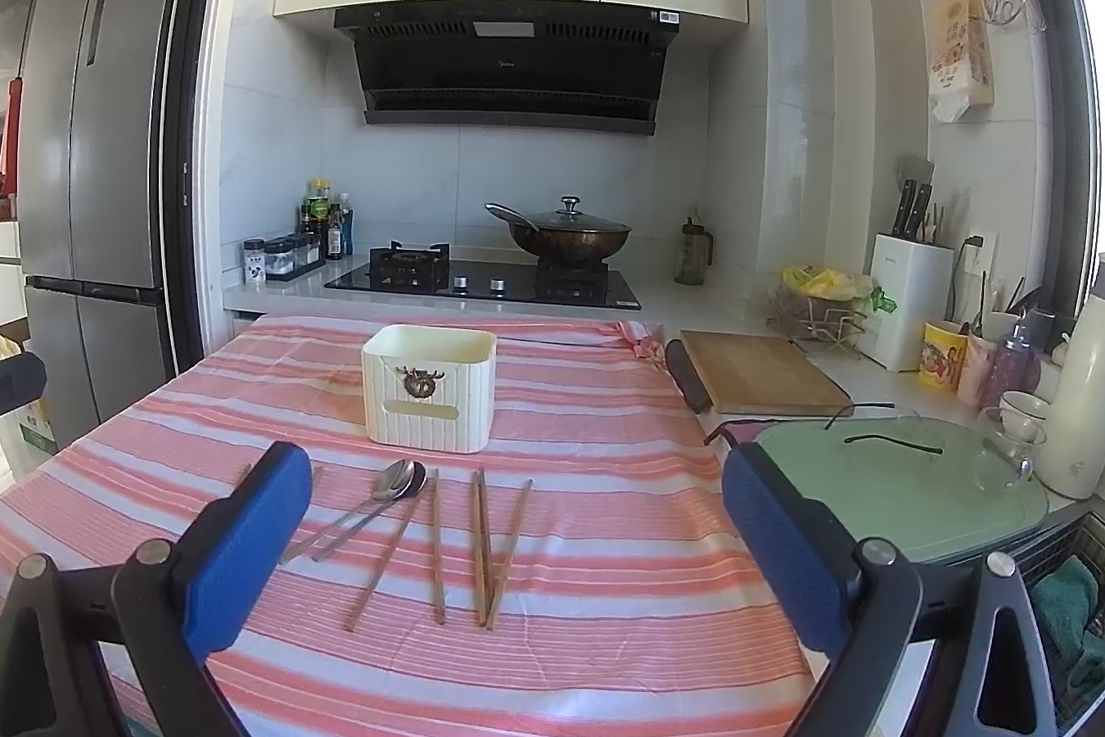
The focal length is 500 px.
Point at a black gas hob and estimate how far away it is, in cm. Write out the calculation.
Pixel: (398, 270)
Opposite edges: (365, 264), (628, 285)
Apparent size = sqrt((628 - 365)^2 + (285 - 264)^2) = 264 px
Real size: about 69.9 cm
Distance = focal length * real size / apparent size = 500 * 69.9 / 264 = 132.4 cm
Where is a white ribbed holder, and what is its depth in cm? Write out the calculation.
Pixel: (430, 381)
Opposite edges: (364, 384), (494, 392)
Apparent size = sqrt((494 - 364)^2 + (392 - 384)^2) = 130 px
Real size: about 16.4 cm
Distance = focal length * real size / apparent size = 500 * 16.4 / 130 = 63.1 cm
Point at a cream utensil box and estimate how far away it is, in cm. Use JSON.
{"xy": [912, 273], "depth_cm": 71.3}
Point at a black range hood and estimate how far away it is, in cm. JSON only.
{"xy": [552, 63], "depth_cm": 130.0}
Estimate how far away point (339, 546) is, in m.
0.425
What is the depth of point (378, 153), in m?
1.571
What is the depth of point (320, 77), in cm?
148.2
